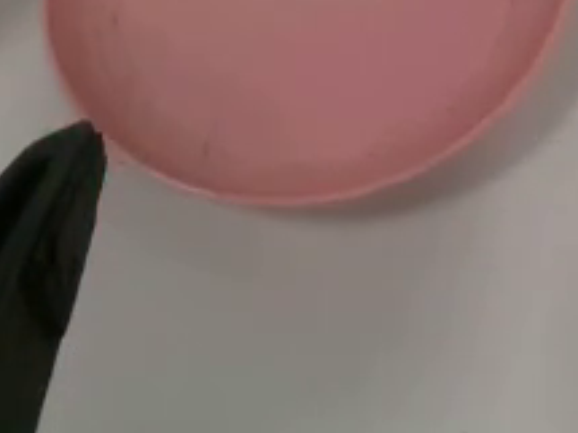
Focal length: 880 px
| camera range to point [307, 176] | 26 centimeters |
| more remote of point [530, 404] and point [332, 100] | point [332, 100] |
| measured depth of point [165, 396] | 25 centimeters |
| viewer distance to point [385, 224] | 25 centimeters |
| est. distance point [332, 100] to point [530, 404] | 11 centimeters |
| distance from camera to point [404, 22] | 27 centimeters |
